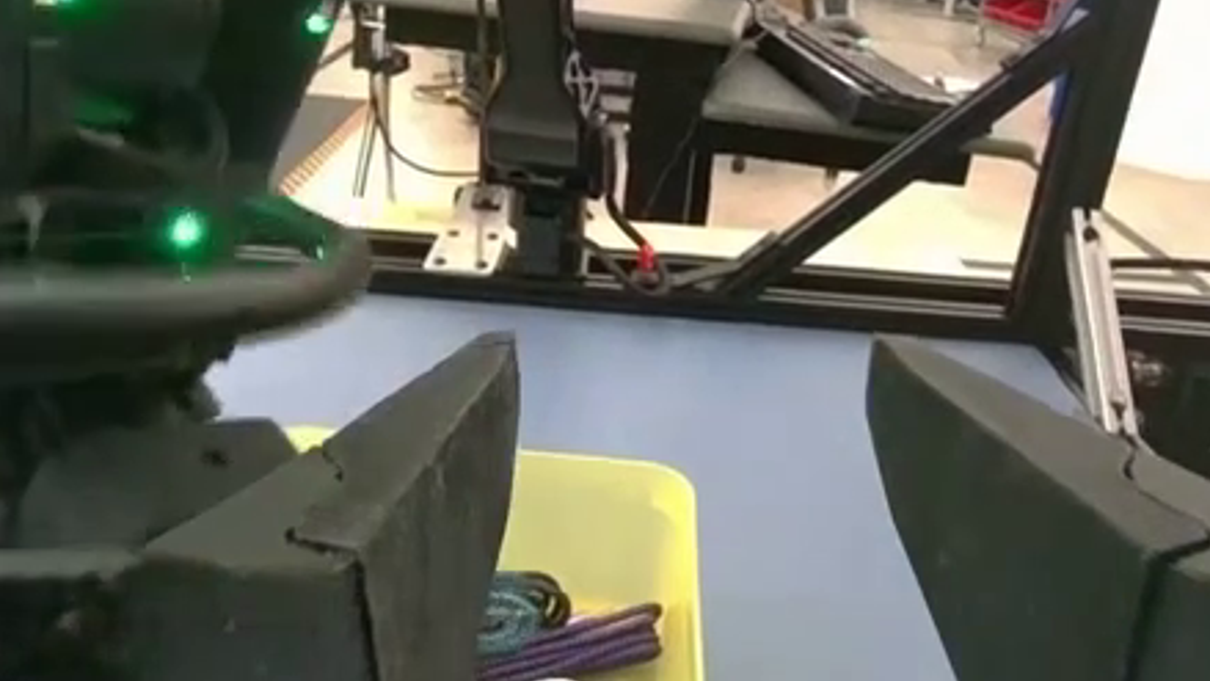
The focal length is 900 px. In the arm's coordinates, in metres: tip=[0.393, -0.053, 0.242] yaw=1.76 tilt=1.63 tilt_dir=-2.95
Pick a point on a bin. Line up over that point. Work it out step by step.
Bin: at (651, 522)
Going straight down, the gripper lands: below the picture
Offset right in the picture ~ 0.024 m
Offset up in the picture ~ 0.225 m
Picture right, in the arm's axes = (cos(yaw), sin(yaw)) = (cos(1.76), sin(1.76)) = (-0.188, 0.982)
Picture up, in the arm's axes = (-sin(yaw), cos(yaw)) = (-0.982, -0.188)
Move = offset right * picture right + offset up * picture up = 0.024 * (-0.188, 0.982) + 0.225 * (-0.982, -0.188) = (-0.225, -0.019) m
Target = tip + move = (0.393, -0.053) + (-0.225, -0.019) = (0.168, -0.072) m
Length of the move = sqrt((-0.225)**2 + (-0.019)**2) = 0.226 m
Already lined up (within 0.02 m)? 0.226 >= 0.02, so no
